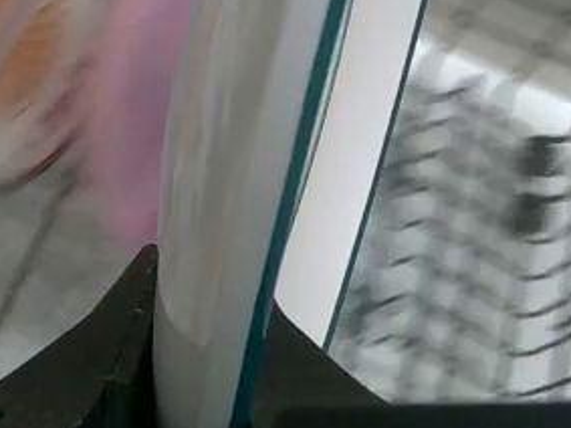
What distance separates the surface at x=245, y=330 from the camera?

About 8 centimetres

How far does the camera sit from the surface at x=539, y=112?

About 67 centimetres

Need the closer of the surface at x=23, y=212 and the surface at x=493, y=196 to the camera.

The surface at x=23, y=212

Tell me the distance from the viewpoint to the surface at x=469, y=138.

About 64 centimetres

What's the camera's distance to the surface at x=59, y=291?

About 52 centimetres

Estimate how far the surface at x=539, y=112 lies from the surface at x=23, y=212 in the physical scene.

About 42 centimetres

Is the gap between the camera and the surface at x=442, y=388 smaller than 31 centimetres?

No

